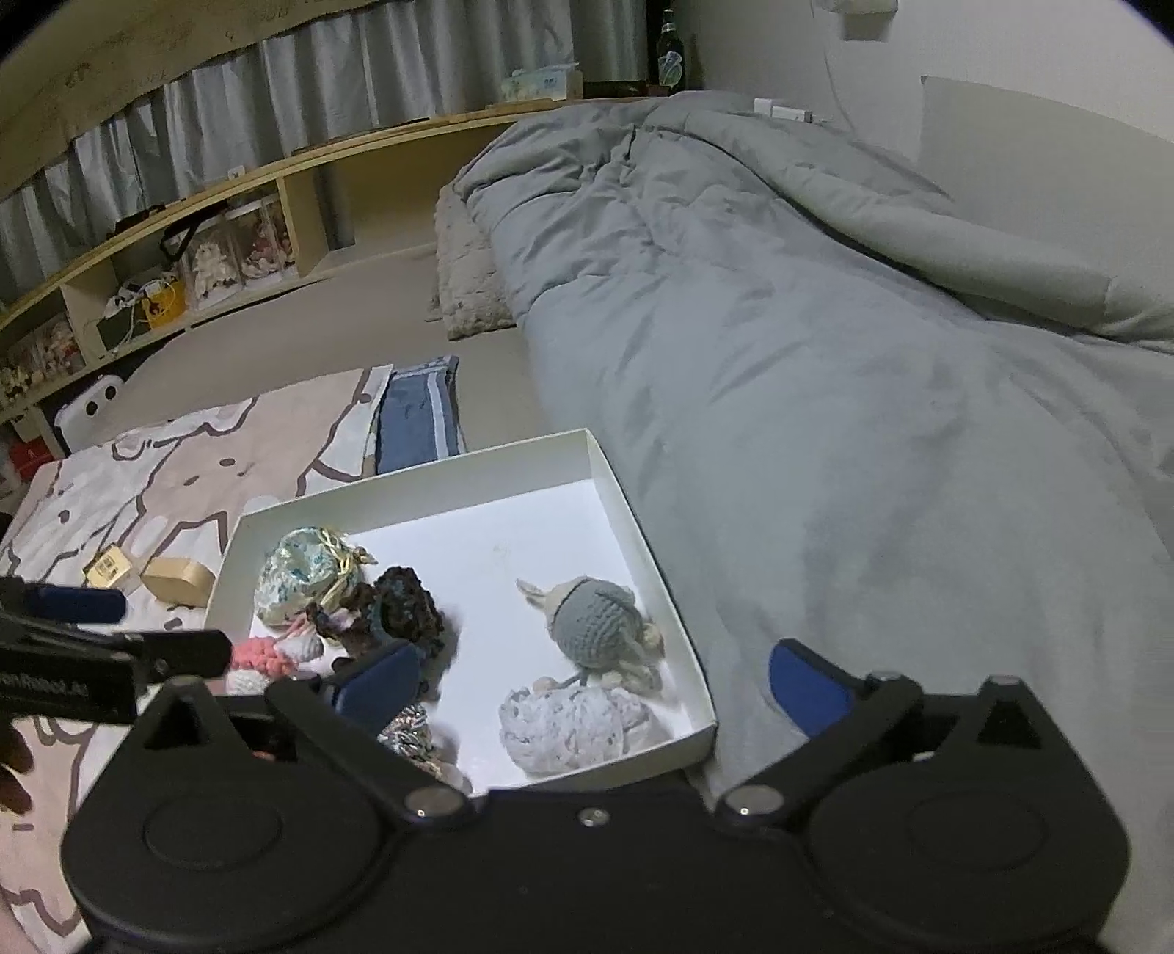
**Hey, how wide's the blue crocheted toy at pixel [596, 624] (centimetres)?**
5.0 centimetres

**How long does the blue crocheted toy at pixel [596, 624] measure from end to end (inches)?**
3.1 inches

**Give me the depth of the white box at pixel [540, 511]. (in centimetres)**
43.5 centimetres

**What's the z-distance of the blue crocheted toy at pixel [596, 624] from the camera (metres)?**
0.299 metres

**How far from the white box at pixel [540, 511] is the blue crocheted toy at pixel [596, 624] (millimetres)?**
156 millimetres

